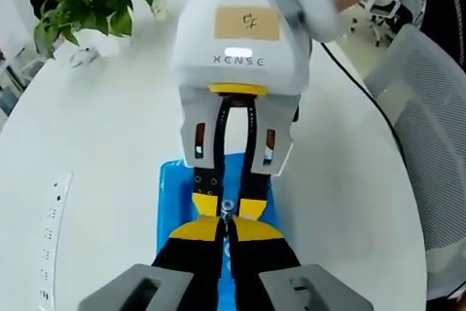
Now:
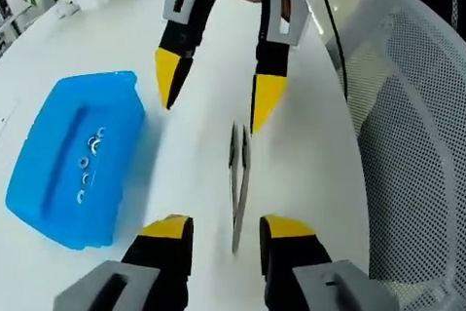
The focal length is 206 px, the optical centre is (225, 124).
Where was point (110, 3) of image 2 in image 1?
[133, 48]
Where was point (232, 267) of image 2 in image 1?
[354, 265]
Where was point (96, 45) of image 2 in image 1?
[154, 104]
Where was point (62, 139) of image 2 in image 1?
[179, 217]
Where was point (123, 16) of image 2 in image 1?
[164, 66]
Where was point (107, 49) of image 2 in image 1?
[172, 109]
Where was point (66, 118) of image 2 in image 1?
[175, 196]
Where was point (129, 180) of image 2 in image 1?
hidden
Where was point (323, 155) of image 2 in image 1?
[385, 179]
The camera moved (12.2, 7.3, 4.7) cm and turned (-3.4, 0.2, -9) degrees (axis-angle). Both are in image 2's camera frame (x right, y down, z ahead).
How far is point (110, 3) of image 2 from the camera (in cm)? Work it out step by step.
Same point in image 1: (133, 48)
Lens distortion: too large to triangulate
Depth by eye ≈ 46.5 cm
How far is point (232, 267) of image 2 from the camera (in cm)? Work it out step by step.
Same point in image 1: (354, 265)
Lens distortion: too large to triangulate
Depth by eye ≈ 13.1 cm
